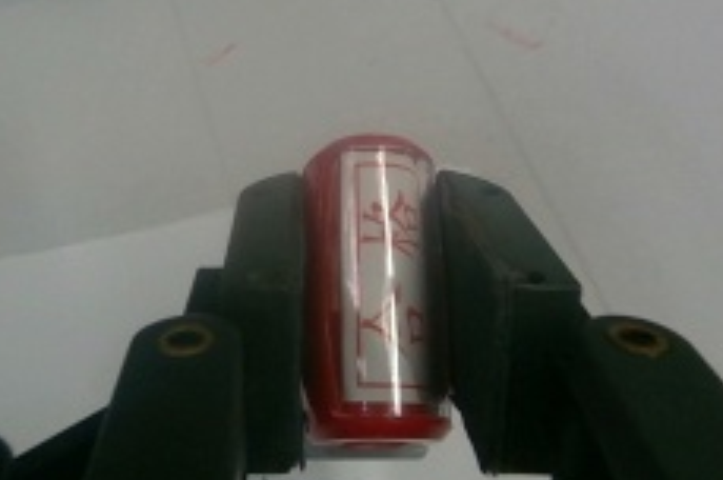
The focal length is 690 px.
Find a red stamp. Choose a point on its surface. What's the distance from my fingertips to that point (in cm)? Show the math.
Where the fingertips would meet: at (362, 231), depth ≈ 11.2 cm
Red stamp: at (377, 282), depth ≈ 9.2 cm
Forward = object depth - fingertip depth = 9.2 - 11.2 = -2.0 cm
Right of the fingertips ≈ 0.0 cm
Down from the fingertips ≈ 0.6 cm
Distance = √(forward² + right² + down²) = √((-2.0)² + 0.0² + 0.6²) = 2.1 cm
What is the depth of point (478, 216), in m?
0.089
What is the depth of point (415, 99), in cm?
22.3
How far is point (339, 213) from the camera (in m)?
0.097
